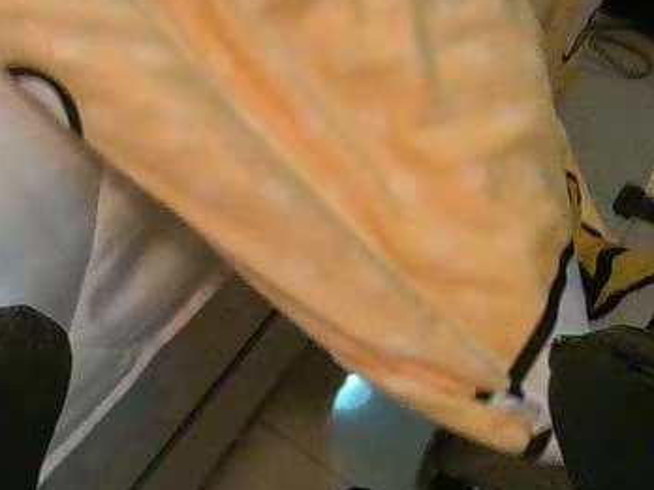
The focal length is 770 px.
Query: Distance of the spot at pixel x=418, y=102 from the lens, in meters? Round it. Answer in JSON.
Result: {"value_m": 0.31}
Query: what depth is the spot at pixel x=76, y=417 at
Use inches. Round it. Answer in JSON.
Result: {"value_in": 13}
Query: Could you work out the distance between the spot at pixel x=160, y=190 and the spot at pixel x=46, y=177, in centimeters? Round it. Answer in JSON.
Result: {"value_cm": 6}
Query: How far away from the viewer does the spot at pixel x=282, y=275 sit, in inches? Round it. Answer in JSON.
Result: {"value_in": 11}
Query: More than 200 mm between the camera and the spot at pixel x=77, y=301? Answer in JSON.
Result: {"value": true}
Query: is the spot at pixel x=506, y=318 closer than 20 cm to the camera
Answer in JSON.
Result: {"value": false}
